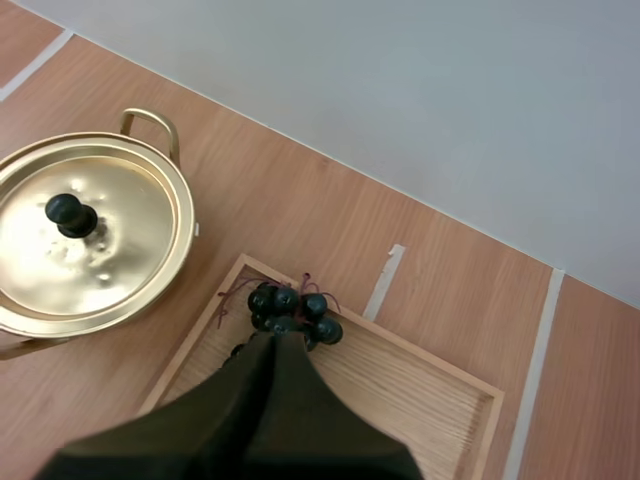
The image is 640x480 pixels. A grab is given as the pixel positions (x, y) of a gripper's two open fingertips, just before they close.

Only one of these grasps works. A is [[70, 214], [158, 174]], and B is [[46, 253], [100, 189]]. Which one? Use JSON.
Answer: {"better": "B", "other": "finger_hits_object"}

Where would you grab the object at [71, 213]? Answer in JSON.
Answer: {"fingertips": [[67, 262], [81, 184]]}

